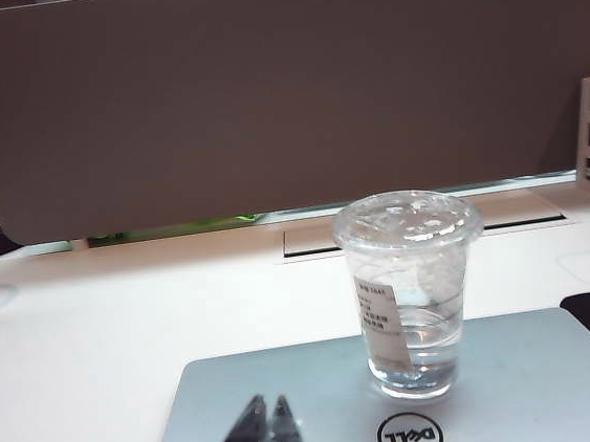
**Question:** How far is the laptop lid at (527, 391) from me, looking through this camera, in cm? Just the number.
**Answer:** 32.2

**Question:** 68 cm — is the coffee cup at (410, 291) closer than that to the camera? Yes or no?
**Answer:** yes

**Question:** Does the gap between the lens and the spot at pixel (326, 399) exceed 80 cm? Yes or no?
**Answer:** no

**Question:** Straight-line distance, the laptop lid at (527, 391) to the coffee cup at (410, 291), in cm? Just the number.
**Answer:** 11.3

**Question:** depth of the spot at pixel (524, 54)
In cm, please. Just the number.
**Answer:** 65.3

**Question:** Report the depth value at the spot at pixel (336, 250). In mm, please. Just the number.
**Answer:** 636

